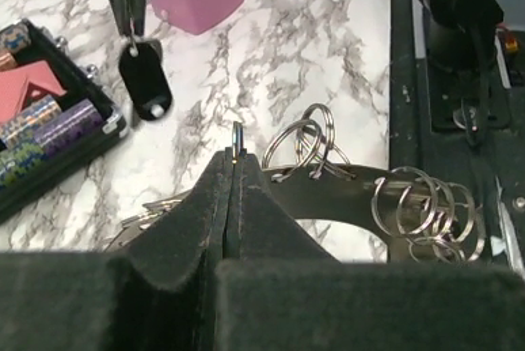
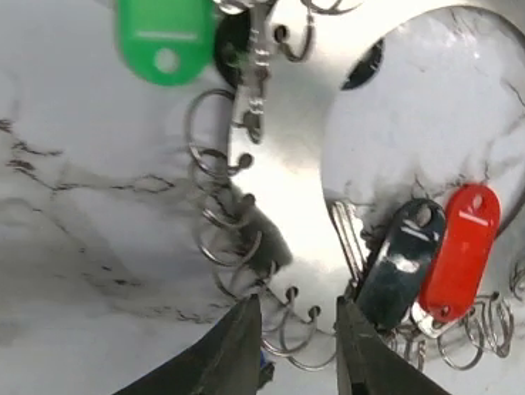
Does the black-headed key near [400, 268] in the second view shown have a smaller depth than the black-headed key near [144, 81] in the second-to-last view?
yes
